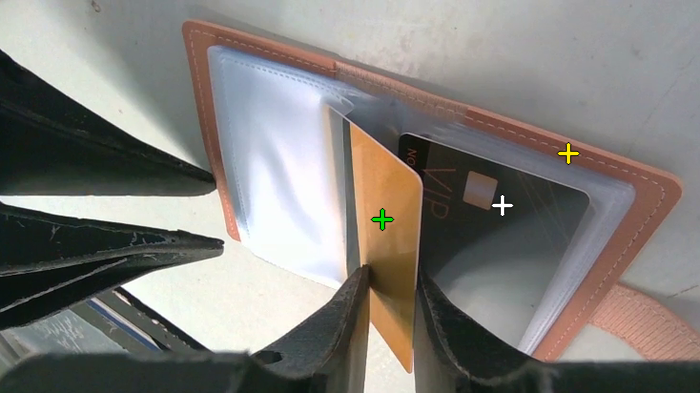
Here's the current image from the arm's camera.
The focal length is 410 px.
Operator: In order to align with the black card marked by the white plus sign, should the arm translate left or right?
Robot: Right
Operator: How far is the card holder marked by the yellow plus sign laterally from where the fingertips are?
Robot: 0.048 m to the right
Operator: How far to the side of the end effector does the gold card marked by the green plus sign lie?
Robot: 0.002 m to the left
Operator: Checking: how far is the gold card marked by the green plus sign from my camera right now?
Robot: 0.131 m
